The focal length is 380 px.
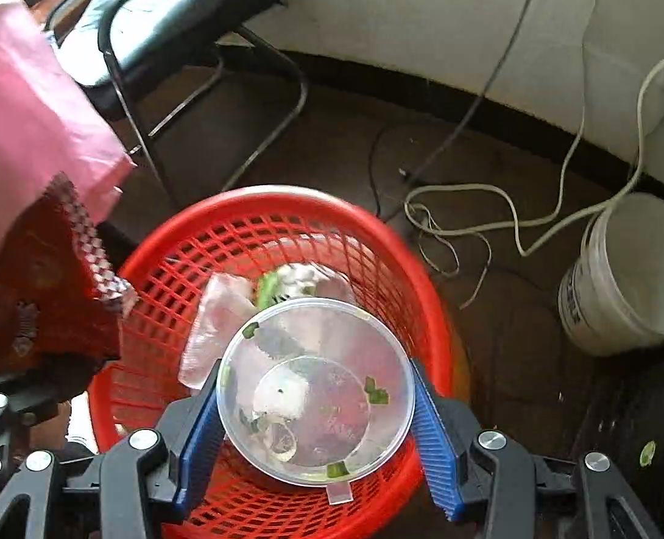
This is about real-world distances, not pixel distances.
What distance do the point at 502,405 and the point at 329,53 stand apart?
970 millimetres

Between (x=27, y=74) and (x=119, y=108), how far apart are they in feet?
1.549

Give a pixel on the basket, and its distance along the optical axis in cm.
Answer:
(366, 230), 19.4 cm

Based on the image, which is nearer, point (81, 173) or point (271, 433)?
point (271, 433)

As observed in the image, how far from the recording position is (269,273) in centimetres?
26.8

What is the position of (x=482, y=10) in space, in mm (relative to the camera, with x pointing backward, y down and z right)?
(-585, -526, 311)

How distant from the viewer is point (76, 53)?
0.625m

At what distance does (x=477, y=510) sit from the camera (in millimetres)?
62

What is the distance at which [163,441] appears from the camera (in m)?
0.073

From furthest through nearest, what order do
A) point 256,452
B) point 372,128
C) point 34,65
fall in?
point 372,128, point 34,65, point 256,452

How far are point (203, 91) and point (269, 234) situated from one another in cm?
117.8

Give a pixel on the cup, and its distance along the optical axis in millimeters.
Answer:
(315, 394), 111 millimeters

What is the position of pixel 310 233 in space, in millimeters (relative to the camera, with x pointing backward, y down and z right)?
(-229, -22, -13)

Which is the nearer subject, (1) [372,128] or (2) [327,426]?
(2) [327,426]

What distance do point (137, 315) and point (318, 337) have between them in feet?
0.537

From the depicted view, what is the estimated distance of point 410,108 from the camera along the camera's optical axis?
96.4cm

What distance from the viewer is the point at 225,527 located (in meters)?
0.161

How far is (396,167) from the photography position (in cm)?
89.7

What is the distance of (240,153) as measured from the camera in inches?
39.61
